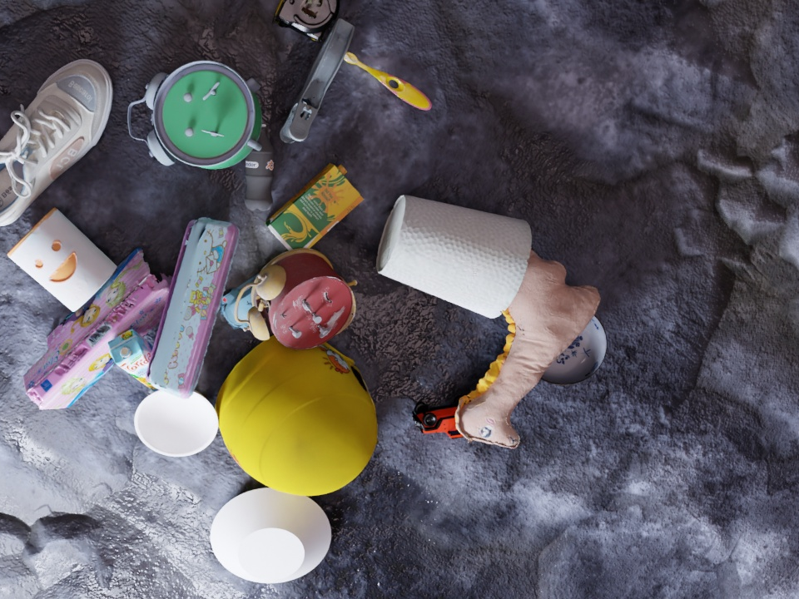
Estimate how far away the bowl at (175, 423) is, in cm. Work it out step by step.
Endpoints: (133, 422), (218, 422)
Real size ≈ 11.5 cm
Size in the image = 218 - 133 = 85 px
Focal length ≈ 760 px
Distance from the camera = focal length × real size / size in the image = 760 × 11.5 / 85 = 102.8 cm
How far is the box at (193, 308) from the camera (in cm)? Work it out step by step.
Endpoints: (214, 219), (167, 392)
Real size ≈ 21.8 cm
Size in the image = √((214 - 167)² + (392 - 219)²) = 179 px
Distance from the camera = focal length × real size / size in the image = 760 × 21.8 / 179 = 92.6 cm
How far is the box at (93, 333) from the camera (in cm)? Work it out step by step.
Endpoints: (35, 404), (165, 277)
Real size ≈ 23.3 cm
Size in the image = √((165 - 35)² + (404 - 277)²) = 182 px
Distance from the camera = focal length × real size / size in the image = 760 × 23.3 / 182 = 97.3 cm
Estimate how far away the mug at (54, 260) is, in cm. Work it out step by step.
Endpoints: (29, 230), (95, 293)
Real size ≈ 11.3 cm
Size in the image = √((95 - 29)² + (293 - 230)²) = 91 px
Distance from the camera = focal length × real size / size in the image = 760 × 11.3 / 91 = 94.4 cm
